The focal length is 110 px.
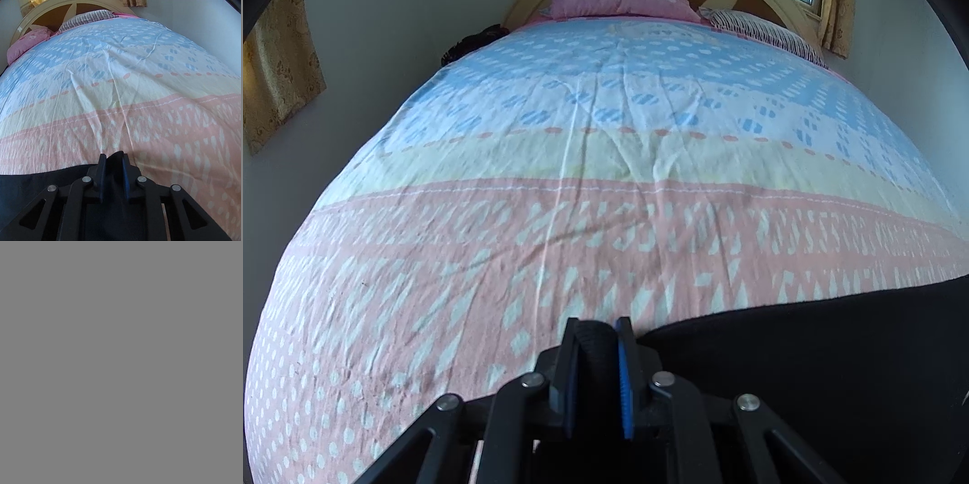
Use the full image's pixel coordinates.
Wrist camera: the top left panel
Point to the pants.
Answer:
(18, 189)

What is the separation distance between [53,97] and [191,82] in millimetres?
267

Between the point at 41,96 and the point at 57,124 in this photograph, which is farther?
the point at 41,96

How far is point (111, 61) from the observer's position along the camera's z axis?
23.8cm

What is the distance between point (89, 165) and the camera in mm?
119

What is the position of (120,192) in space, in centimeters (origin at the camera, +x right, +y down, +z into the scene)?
(0.1, 7.0, 9.6)

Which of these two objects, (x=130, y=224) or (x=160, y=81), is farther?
(x=160, y=81)

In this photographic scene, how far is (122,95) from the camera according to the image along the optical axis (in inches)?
6.83

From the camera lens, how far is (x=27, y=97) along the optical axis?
0.222 metres

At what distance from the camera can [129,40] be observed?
31.4 cm

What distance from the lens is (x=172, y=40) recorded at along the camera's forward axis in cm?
31.3

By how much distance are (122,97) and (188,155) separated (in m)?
0.122

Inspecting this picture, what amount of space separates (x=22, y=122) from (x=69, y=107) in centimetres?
12.6

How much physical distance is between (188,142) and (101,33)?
558 mm

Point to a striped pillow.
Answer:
[89,17]

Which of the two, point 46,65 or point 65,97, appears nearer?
point 65,97

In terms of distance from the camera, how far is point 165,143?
0.121 metres

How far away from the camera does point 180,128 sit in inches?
5.04

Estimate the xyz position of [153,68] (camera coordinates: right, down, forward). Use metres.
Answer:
(0.067, -0.104, 0.206)
